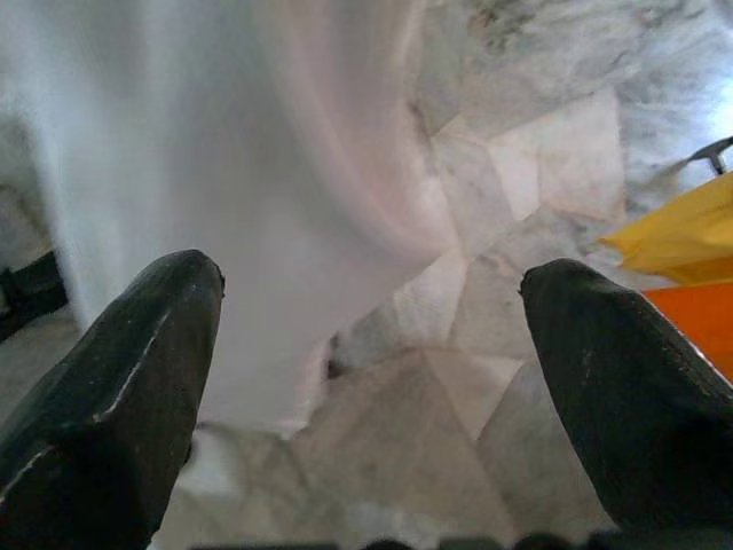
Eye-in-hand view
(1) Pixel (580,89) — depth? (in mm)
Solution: It's roughly 1008 millimeters from the lens.
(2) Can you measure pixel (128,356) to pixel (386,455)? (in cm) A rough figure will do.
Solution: About 72 centimeters, straight-line.
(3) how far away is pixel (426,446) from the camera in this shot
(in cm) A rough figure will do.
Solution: Roughly 75 centimeters from the viewpoint.
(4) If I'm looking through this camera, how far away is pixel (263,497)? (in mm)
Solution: It's roughly 660 millimeters from the lens.
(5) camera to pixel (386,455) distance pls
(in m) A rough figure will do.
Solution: 0.72 meters from the camera.
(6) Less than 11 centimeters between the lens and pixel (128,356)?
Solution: yep
